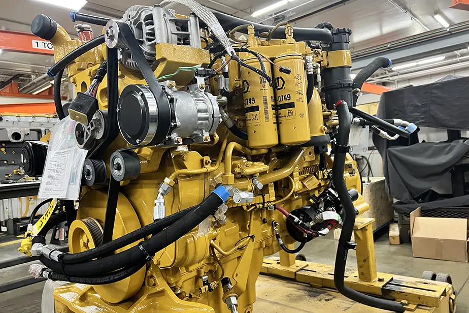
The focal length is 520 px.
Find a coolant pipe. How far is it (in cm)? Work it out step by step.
Pixel: (277, 33)
Edge pixels: (213, 13), (331, 38)
Size in the image = √((331 - 213)² + (38 - 13)²) = 121 px
True size ≈ 35.1 cm
Depth = focal length · true size / size in the image = 520 · 35.1 / 121 = 150.8 cm
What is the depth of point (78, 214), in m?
1.382
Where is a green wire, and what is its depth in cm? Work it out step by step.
Pixel: (179, 70)
Edge pixels: (158, 79), (201, 64)
Size in the image = √((201 - 158)² + (79 - 64)²) = 46 px
True size ≈ 10.3 cm
Depth = focal length · true size / size in the image = 520 · 10.3 / 46 = 116.4 cm
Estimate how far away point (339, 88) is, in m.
1.605
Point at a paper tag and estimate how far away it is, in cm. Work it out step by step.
Pixel: (63, 163)
Edge pixels: (59, 197), (68, 116)
Size in the image = √((68 - 59)² + (197 - 116)²) = 81 px
True size ≈ 19.8 cm
Depth = focal length · true size / size in the image = 520 · 19.8 / 81 = 127.1 cm
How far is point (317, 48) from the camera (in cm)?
161.9
